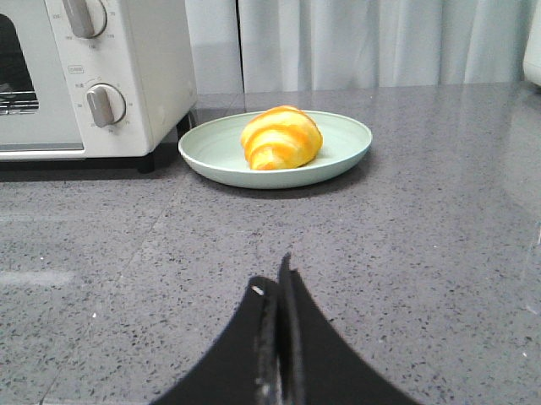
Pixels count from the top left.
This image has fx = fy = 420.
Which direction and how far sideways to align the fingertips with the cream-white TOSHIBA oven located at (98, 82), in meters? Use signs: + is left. 0.154
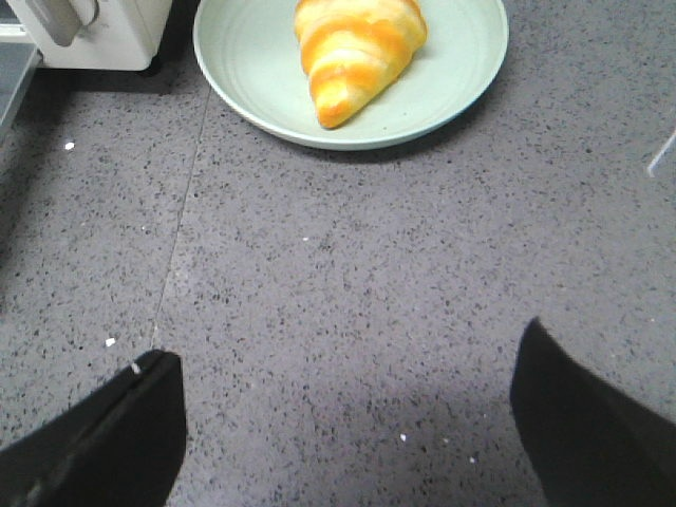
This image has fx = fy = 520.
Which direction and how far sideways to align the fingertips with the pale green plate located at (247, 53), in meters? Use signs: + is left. 0.063
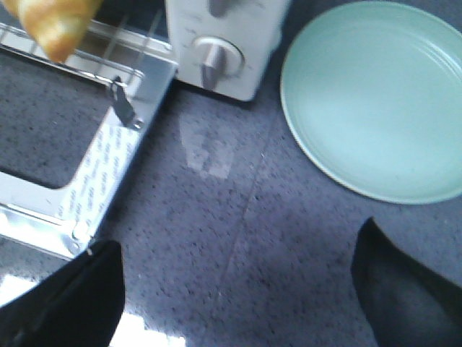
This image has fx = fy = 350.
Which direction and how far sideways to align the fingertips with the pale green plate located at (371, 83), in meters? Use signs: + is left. -0.128
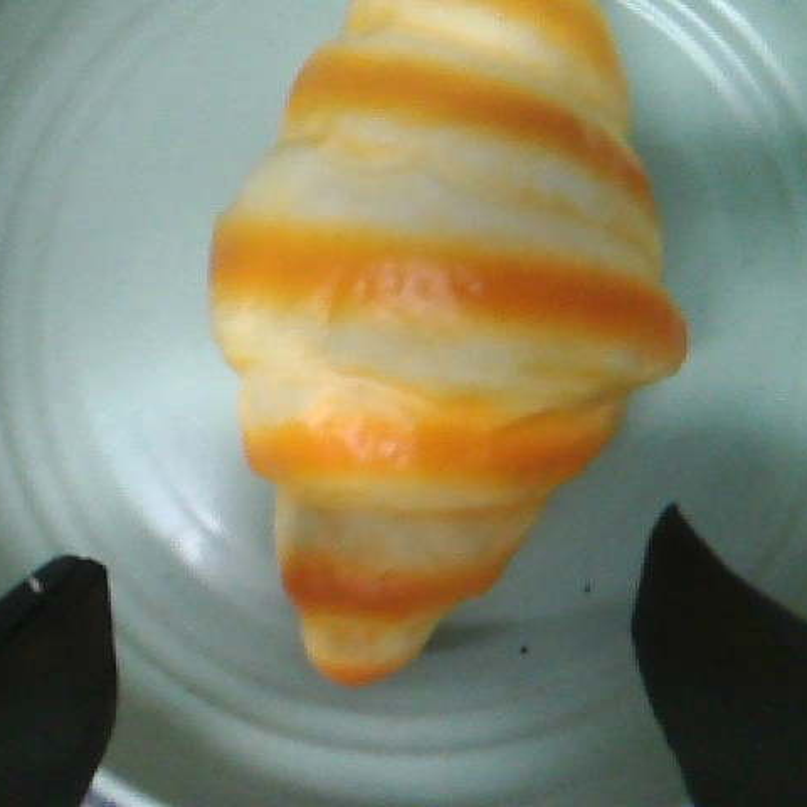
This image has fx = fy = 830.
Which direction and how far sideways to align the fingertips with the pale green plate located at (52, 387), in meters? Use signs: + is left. 0.065
